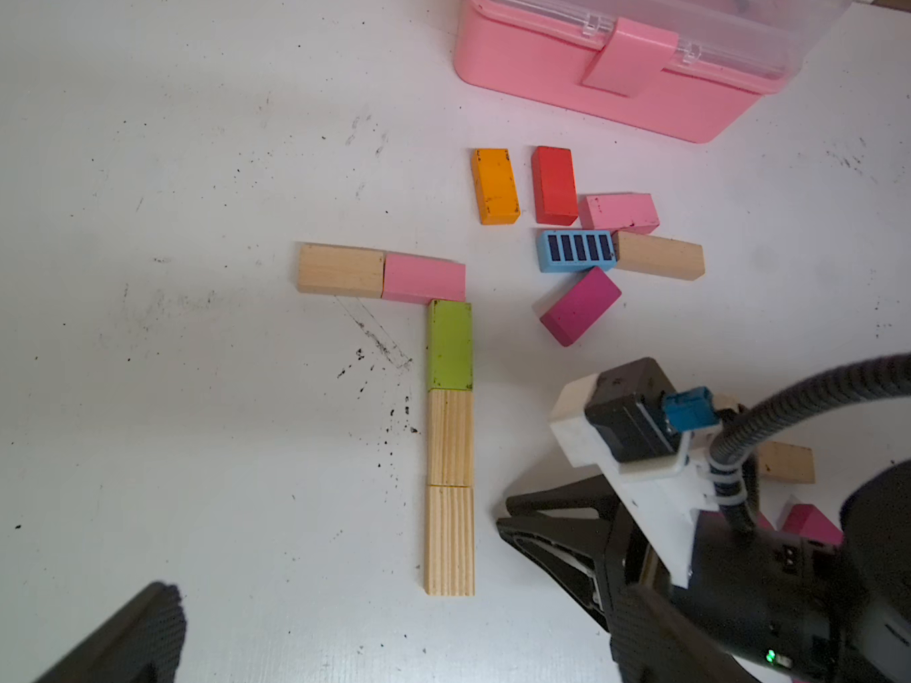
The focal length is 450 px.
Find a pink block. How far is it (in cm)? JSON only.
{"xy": [579, 309], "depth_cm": 33.0}
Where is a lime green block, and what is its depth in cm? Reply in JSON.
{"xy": [450, 315], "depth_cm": 31.4}
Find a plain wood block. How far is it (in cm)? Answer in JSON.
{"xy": [450, 501], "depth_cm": 28.2}
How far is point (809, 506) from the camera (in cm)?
31.8
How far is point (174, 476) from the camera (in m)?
0.28
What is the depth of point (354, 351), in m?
0.31
